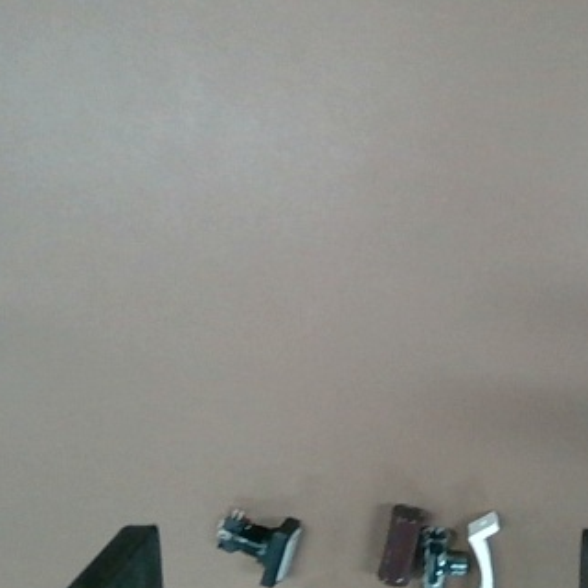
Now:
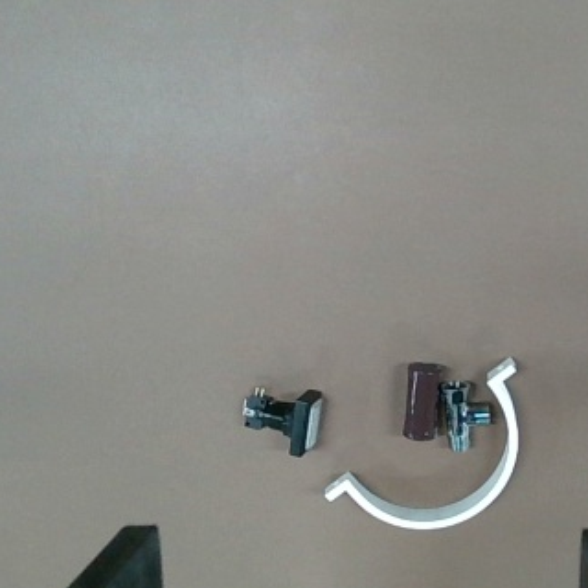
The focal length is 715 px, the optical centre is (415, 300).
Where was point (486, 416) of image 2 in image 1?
[462, 567]
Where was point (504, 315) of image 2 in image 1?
[493, 468]
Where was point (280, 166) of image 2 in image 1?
[291, 295]
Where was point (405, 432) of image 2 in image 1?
[379, 574]
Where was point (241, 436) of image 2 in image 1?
[213, 557]
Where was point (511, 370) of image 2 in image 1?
[494, 528]
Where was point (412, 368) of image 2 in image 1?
[396, 511]
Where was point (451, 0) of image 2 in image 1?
[483, 161]
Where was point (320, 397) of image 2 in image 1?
[299, 527]
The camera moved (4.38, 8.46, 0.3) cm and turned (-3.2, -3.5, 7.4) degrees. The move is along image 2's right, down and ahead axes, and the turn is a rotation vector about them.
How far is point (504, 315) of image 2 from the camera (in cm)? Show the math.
Same point in image 1: (493, 468)
Lens distortion: small
Corrected for the turn = (493, 468) rotated by (3.2, 3.5, -7.4) degrees = (555, 414)
Disparity in y = 414 - 315 = 99 px
Pixels from centre = 414 - 300 = 114 px
Depth = (focal length · move down - pixels from centre · move ahead) / disparity = (715 · 8.46 - 114 · 0.3) / 99 = (6048.9 - 34.2) / 99 = 6014.7 / 99 = 60.8 cm
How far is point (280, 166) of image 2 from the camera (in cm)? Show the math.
Same point in image 1: (291, 295)
Lens distortion: small
Corrected for the turn = (291, 295) rotated by (3.2, 3.5, -7.4) degrees = (333, 268)
Disparity in y = 268 - 166 = 102 px
Pixels from centre = 268 - 300 = -32 px
Depth = (focal length · move down - pixels from centre · move ahead) / disparity = (715 · 8.46 - (-32) · 0.3) / 102 = (6048.9 - (-9.6)) / 102 = 6058.5 / 102 = 59.4 cm
